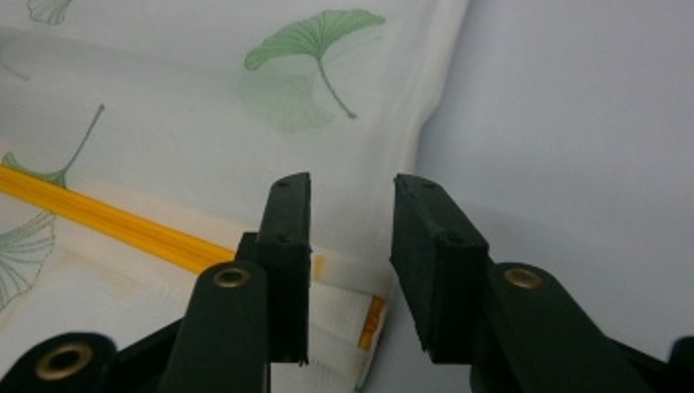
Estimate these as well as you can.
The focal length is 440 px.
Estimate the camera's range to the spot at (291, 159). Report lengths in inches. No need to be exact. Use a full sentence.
Relative to the camera, the spot at (291, 159) sits at a depth of 6 inches.
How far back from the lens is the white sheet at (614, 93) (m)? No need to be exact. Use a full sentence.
The distance between the lens and the white sheet at (614, 93) is 0.15 metres.
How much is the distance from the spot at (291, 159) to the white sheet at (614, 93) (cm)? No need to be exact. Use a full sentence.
The distance of the spot at (291, 159) from the white sheet at (614, 93) is about 11 centimetres.
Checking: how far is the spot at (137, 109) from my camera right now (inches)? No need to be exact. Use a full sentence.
The spot at (137, 109) is at a depth of 7 inches.
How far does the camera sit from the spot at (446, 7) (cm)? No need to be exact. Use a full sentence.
The spot at (446, 7) is at a depth of 17 centimetres.
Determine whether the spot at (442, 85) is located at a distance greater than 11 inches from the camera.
No.
